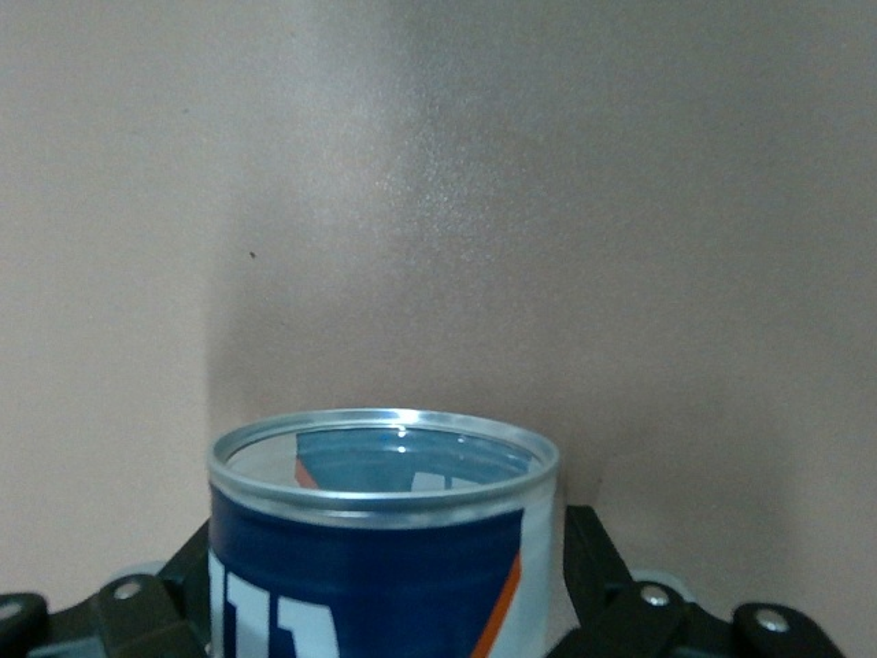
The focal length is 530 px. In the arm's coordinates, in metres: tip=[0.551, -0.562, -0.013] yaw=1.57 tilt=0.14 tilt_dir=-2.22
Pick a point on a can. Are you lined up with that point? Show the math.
Can: at (378, 533)
Going straight down, the gripper lands at: (409, 535)
Offset right in the picture ≈ 0.009 m (measured parallel to the ground, though from here the point appears left of the landing spot)
Offset up in the picture ≈ 0.030 m
Picture right, in the arm's axes = (cos(yaw), sin(yaw)) = (cos(1.57), sin(1.57)) = (0.001, 1.000)
Picture up, in the arm's axes = (-sin(yaw), cos(yaw)) = (-1.000, 0.001)
Move = offset right * picture right + offset up * picture up = 0.009 * (0.001, 1.000) + 0.030 * (-1.000, 0.001) = (-0.030, 0.009) m
New position = tip + move = (0.551, -0.562) + (-0.030, 0.009) = (0.521, -0.553) m
Distance to move = sqrt((-0.030)^2 + 0.009^2) = 0.031 m
Lined up (within 0.02 m)? 0.031 >= 0.02, so no
